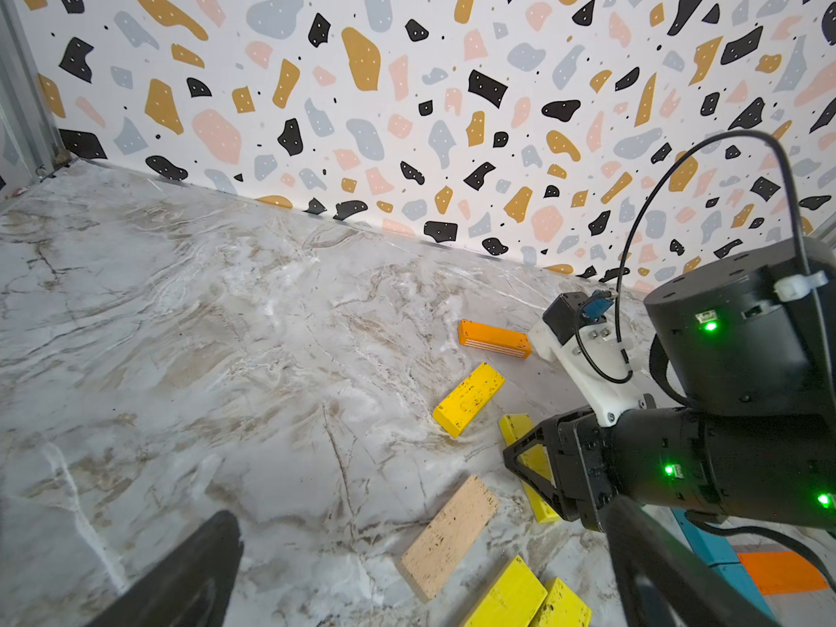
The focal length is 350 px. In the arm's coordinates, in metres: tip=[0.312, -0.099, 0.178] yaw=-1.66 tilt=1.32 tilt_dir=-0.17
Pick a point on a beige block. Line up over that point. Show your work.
Beige block: pixel (448, 534)
Spot straight below the gripper: below the picture
Gap right in the picture ≈ 0.075 m
Gap up in the picture ≈ 0.057 m
Picture right, in the arm's axes = (cos(yaw), sin(yaw)) = (cos(-1.66), sin(-1.66)) = (-0.089, -0.996)
Picture up, in the arm's axes = (-sin(yaw), cos(yaw)) = (0.996, -0.089)
Move = gap right · picture right + gap up · picture up = 0.075 · (-0.089, -0.996) + 0.057 · (0.996, -0.089) = (0.050, -0.080) m
Goal = tip + move = (0.312, -0.099) + (0.050, -0.080) = (0.362, -0.179) m
Length of the move = √(0.050² + (-0.080)²) = 0.094 m
Lined up before moving (within 0.02 m)? 0.094 ≥ 0.02, so no
